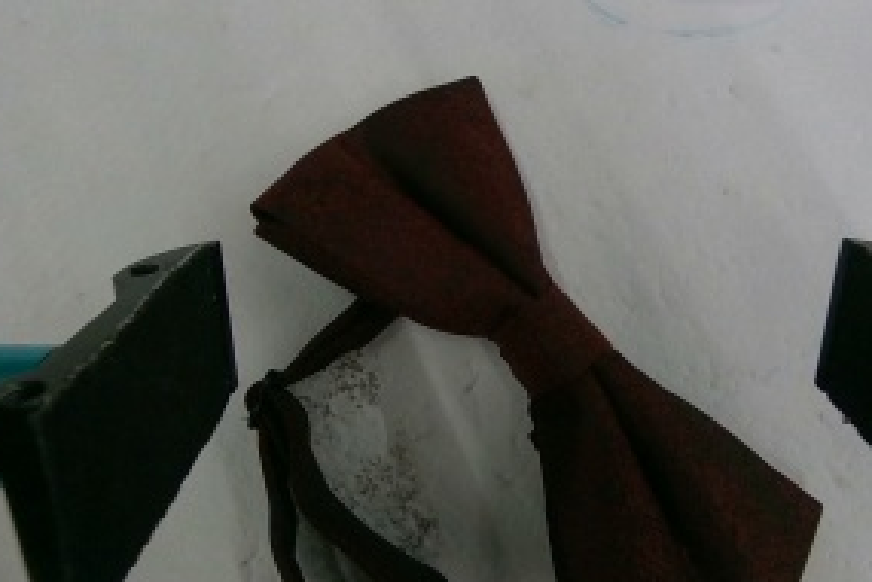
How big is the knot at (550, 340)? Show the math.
Actual span ≈ 1.6 cm
Edges: (524, 302), (573, 375)
Span in pixels = sqrt((573 - 524)^2 + (375 - 302)^2) = 88 px
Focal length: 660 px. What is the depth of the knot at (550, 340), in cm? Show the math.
Depth = focal length * actual span / span in pixels = 660 * 1.6 / 88 = 12.0 cm
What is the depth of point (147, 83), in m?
0.156
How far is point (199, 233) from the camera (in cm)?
14.7
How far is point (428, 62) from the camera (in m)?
0.157
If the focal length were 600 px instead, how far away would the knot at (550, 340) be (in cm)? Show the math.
Depth = focal length * actual span / span in pixels = 600 * 1.6 / 88 = 10.9 cm
